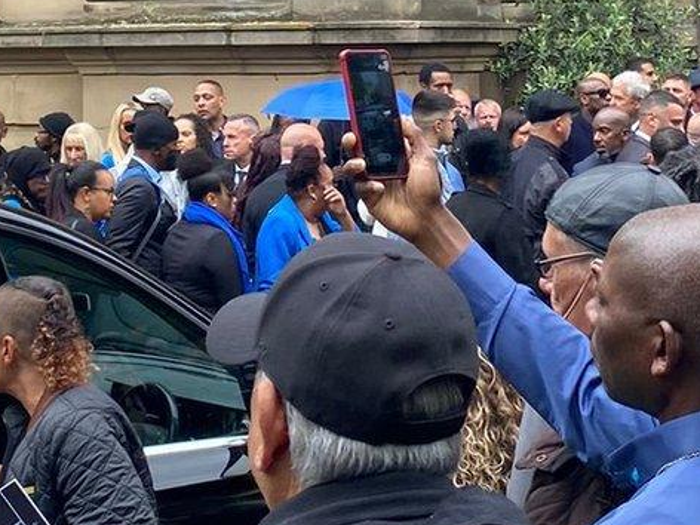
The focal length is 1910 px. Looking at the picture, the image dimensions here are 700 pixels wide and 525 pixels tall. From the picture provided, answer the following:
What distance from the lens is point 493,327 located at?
337 centimetres

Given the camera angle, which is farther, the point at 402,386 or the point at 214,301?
the point at 214,301

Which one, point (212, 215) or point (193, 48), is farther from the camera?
point (193, 48)

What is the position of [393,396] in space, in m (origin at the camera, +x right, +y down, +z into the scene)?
(0.05, 0.17, 2.37)

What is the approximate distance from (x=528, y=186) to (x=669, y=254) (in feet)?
26.8

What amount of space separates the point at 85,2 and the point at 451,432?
13.8m

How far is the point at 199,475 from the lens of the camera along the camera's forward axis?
5649 mm

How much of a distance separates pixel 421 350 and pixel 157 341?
3.50 meters

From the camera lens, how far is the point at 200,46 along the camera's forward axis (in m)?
14.5

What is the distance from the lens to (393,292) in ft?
7.97

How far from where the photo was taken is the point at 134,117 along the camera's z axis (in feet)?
38.2

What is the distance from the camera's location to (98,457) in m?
4.59

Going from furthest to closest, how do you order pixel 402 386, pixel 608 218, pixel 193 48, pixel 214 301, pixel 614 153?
pixel 193 48 → pixel 614 153 → pixel 214 301 → pixel 608 218 → pixel 402 386

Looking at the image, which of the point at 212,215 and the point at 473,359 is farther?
the point at 212,215

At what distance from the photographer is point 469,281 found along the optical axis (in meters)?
3.34

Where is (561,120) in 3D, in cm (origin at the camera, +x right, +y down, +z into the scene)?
(128, -86, 1161)

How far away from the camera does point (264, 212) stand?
10.0 m

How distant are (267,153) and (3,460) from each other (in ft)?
19.1

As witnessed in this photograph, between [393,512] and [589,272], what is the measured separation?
1.53 m

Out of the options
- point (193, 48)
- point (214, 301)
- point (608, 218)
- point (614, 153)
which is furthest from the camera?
point (193, 48)

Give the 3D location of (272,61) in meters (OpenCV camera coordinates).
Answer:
(-0.59, -1.52, 14.43)

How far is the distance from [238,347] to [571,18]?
12745 mm

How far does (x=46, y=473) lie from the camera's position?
4636mm
